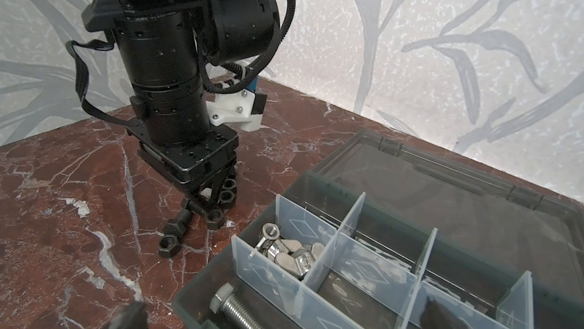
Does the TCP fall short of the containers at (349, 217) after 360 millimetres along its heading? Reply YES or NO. NO
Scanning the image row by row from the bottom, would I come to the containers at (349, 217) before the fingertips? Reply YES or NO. NO
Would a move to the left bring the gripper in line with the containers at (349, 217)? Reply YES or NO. NO
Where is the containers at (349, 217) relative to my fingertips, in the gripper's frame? right: 71 millimetres, down: 88 millimetres, forward: 159 millimetres
